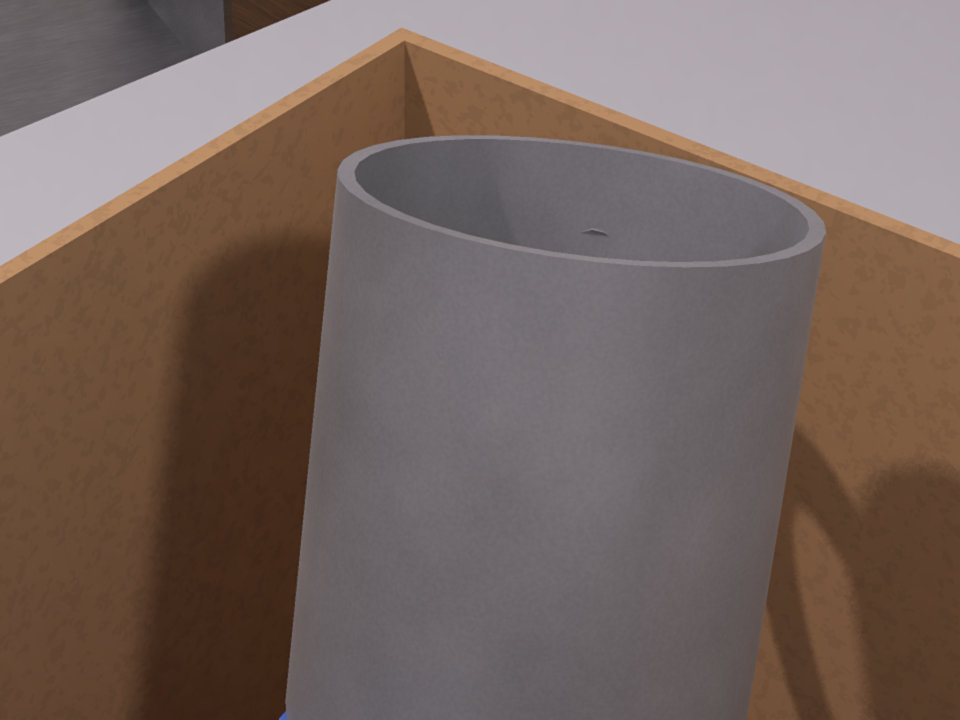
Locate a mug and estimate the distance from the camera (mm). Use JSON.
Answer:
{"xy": [547, 433], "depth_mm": 408}

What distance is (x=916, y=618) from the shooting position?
21.78 inches

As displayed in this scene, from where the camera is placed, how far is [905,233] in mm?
505

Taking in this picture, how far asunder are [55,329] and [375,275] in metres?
0.111

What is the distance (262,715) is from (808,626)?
147mm

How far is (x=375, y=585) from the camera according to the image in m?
0.429

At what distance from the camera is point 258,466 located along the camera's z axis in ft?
1.920

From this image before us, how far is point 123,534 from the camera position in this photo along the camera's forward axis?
55.1 cm

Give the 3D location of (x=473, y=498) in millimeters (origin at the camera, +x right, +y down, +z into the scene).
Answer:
(-1, 23, 414)

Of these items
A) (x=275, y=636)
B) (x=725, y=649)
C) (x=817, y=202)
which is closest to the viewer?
(x=725, y=649)

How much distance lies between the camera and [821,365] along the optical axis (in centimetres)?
53.5

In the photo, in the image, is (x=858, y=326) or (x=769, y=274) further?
(x=858, y=326)

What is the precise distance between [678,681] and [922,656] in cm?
14.3

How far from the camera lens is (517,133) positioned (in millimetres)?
559

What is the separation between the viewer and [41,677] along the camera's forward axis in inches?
21.49

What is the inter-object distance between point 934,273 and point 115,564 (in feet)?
0.635

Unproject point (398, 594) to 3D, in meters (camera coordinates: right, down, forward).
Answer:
(-0.014, 0.041, 0.426)

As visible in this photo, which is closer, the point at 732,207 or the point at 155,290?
the point at 732,207
